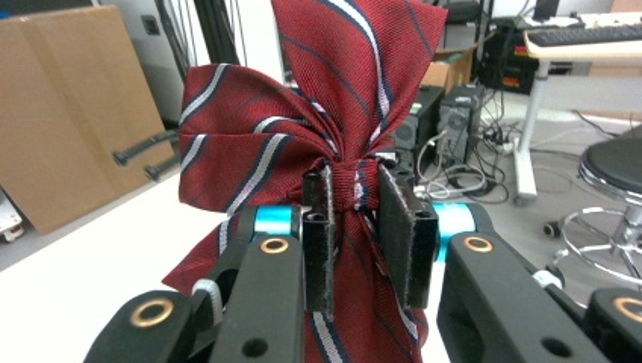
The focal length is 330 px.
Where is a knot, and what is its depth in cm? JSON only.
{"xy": [355, 177], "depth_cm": 10.5}
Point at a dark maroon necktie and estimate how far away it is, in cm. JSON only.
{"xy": [241, 148], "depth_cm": 11.4}
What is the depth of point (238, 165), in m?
0.119
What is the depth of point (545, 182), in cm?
152.6
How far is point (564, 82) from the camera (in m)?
1.431
